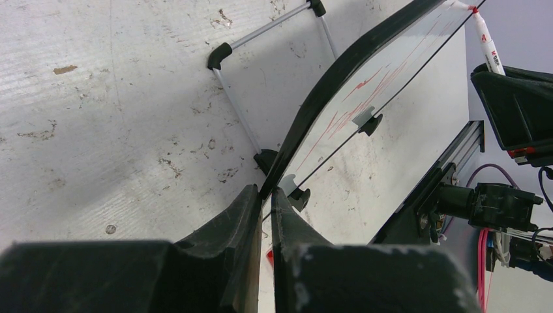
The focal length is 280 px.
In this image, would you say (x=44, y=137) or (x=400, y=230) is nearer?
(x=44, y=137)

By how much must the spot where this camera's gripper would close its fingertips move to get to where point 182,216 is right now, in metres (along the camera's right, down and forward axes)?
(-0.072, 0.030, 0.084)

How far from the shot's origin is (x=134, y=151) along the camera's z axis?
20.3 centimetres

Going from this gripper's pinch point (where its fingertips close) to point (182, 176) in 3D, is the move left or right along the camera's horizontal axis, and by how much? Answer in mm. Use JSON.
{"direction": "left", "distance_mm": 70}

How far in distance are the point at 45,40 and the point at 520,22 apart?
81.4cm

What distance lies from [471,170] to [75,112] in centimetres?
85.2

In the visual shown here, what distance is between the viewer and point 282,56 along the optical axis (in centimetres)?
28.3

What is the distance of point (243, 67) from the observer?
255 mm

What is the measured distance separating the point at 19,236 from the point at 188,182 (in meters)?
0.109

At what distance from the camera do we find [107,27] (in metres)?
0.184

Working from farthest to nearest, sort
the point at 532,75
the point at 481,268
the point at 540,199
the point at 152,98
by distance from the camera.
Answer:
the point at 481,268
the point at 540,199
the point at 532,75
the point at 152,98

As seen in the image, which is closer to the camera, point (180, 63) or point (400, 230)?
point (180, 63)

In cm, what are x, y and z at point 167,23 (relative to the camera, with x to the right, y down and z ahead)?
(-8.0, -10.2, 20.9)

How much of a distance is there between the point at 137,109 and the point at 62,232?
94 mm

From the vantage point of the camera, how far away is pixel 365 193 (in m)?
0.412

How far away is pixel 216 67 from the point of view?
23.5 centimetres

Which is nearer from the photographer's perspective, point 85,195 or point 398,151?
point 85,195

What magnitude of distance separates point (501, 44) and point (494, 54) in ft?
1.680

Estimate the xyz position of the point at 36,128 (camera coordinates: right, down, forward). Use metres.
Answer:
(-0.143, -0.019, 0.167)

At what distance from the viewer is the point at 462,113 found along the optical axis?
2.120 feet

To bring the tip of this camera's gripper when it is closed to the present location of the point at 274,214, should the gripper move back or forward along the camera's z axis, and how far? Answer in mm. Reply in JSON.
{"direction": "back", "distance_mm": 46}

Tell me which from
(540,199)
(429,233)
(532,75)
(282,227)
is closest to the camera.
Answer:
(282,227)

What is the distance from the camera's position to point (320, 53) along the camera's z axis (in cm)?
31.9

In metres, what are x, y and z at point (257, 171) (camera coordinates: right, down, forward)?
(-0.017, 0.012, 0.278)

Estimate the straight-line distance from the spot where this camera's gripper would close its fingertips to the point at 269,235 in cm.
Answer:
16.1

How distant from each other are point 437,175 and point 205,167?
1.673ft

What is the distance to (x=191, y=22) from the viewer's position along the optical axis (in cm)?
22.0
